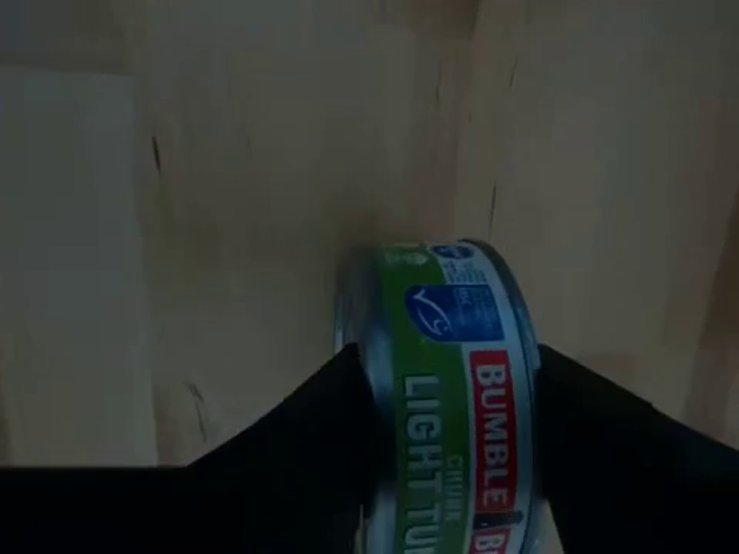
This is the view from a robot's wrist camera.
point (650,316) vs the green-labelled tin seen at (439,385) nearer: the green-labelled tin seen at (439,385)
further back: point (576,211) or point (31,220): point (576,211)
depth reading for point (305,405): 7.4 cm
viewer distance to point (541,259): 17.3 cm
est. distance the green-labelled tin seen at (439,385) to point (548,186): 10.4 cm
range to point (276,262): 15.8 cm
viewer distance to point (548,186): 16.5 cm
